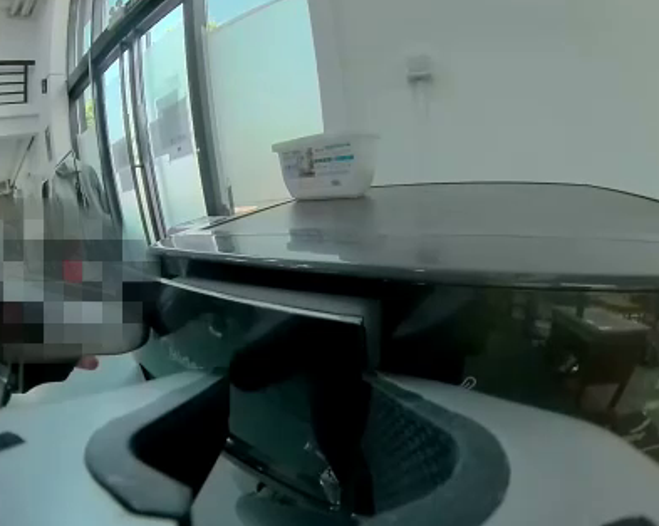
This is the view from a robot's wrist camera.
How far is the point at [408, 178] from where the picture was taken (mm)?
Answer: 874 millimeters
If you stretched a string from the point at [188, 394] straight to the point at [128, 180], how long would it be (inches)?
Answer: 107.4 inches
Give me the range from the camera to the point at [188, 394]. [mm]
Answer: 66 millimeters
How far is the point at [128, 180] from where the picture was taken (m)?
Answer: 1.881 meters
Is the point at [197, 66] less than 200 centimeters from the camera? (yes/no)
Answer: yes
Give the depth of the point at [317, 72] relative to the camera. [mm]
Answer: 818 millimeters
